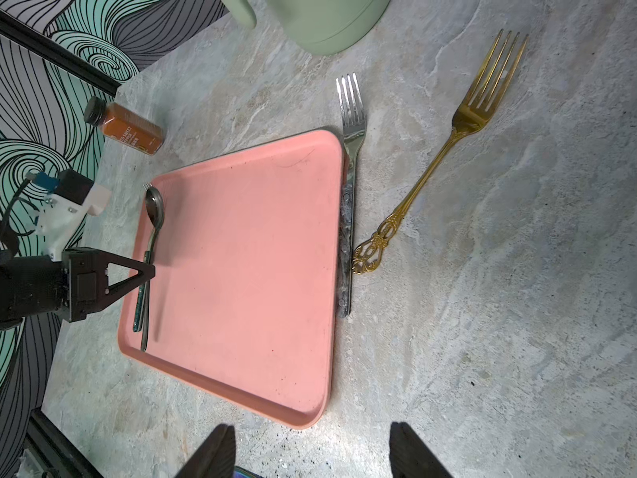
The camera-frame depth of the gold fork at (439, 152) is 221 millimetres.
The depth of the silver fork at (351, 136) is 257 millimetres.
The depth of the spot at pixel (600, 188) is 174 millimetres.
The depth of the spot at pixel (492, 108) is 205 millimetres.
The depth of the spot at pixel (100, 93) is 655 millimetres.
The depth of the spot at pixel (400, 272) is 227 millimetres.
